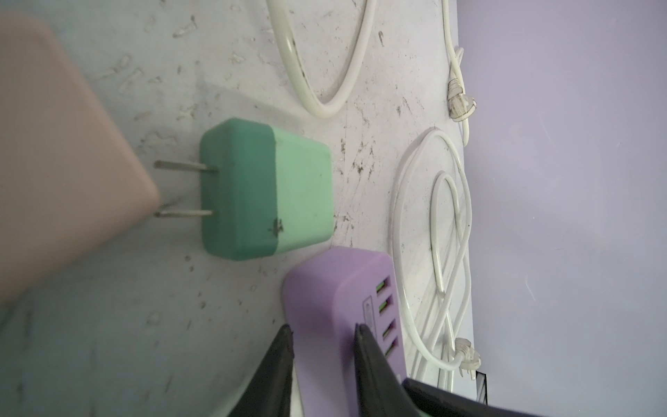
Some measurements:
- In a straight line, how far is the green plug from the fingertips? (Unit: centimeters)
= 6.3
